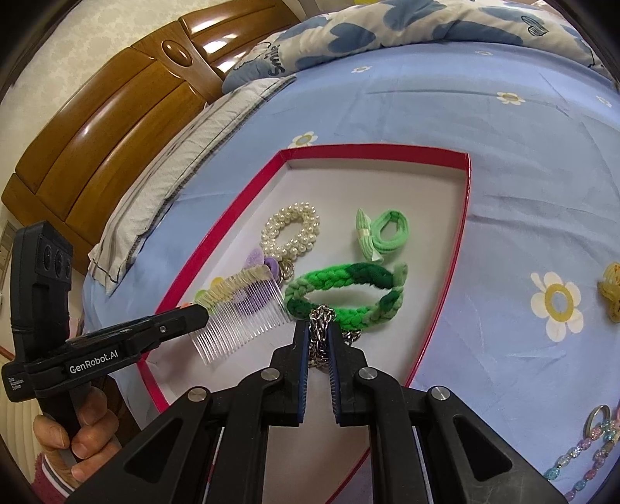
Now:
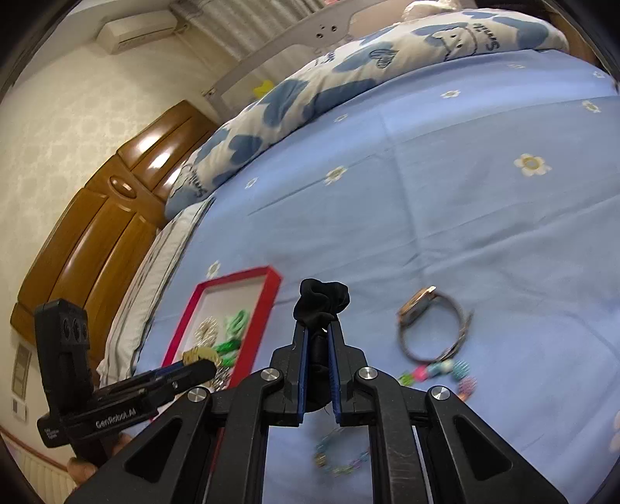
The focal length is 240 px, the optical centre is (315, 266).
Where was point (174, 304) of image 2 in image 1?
[218, 179]
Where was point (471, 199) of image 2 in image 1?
out of view
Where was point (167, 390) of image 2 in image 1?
moved
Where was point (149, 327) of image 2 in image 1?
[169, 206]
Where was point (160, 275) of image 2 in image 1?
[202, 144]
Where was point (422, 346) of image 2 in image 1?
out of view
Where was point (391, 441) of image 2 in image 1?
on the gripper
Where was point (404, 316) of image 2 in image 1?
out of view
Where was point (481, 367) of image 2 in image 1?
out of view
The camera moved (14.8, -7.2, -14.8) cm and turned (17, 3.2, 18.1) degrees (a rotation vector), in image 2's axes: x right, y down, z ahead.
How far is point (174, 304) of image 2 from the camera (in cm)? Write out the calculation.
Match in image 1: (218, 179)
Lens distortion: too large to triangulate
Estimated depth ≈ 52.0 cm
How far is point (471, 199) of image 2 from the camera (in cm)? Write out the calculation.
Match in image 1: out of view, so can't triangulate
Estimated depth ≈ 22.0 cm
